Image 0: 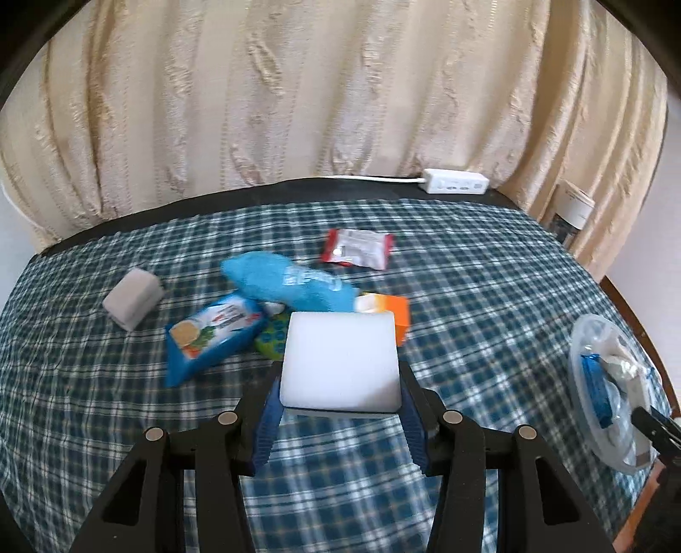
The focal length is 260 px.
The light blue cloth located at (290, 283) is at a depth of 189 mm.
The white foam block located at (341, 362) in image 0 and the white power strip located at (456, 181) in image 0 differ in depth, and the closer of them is the white foam block.
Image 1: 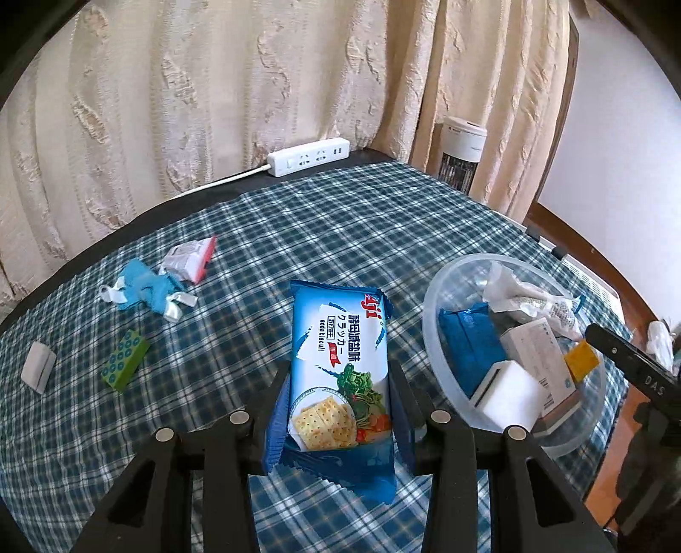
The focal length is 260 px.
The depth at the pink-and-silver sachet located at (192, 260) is 255 mm.
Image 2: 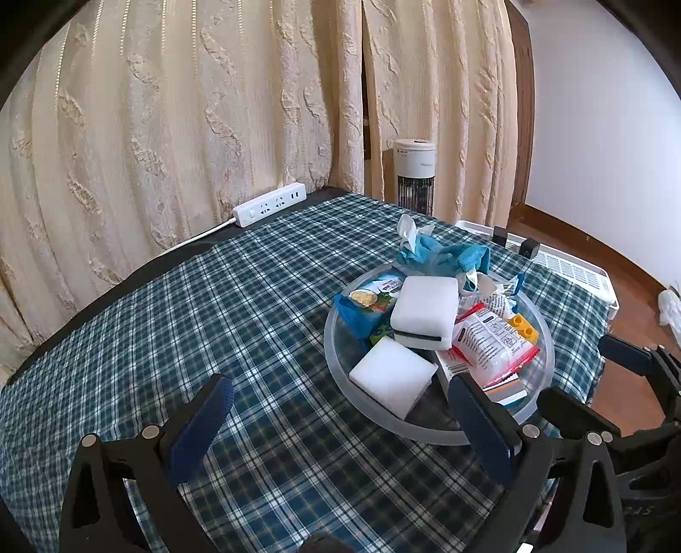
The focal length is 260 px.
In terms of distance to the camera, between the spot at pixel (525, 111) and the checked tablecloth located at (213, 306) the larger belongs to the spot at pixel (525, 111).
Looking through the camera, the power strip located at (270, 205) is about 557 mm away.
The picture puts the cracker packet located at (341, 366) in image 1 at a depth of 111 mm.
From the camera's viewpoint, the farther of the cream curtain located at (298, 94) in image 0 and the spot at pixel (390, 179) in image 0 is the spot at pixel (390, 179) in image 0.
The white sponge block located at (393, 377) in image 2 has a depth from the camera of 178 mm.
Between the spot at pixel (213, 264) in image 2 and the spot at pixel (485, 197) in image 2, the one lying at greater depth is the spot at pixel (485, 197) in image 2.
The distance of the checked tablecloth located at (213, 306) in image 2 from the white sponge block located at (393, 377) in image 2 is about 275 mm.
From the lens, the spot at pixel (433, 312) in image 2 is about 181 mm away.
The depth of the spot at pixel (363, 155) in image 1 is 541 mm.
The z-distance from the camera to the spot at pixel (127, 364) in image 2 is 262 mm.
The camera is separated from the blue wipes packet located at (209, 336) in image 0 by 188 mm.
